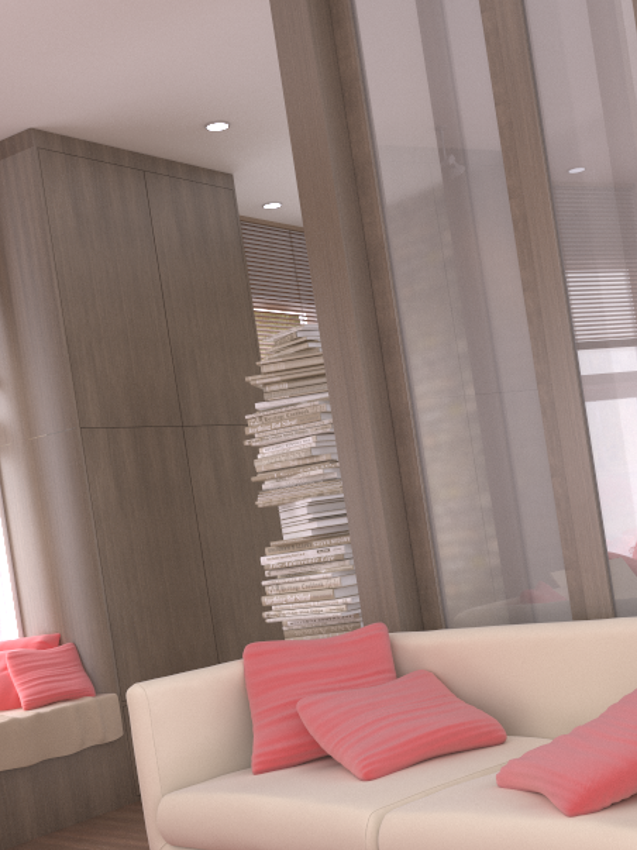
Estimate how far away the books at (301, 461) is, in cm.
576.5
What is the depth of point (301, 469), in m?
5.76
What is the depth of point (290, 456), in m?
5.76
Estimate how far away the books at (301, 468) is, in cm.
576.1
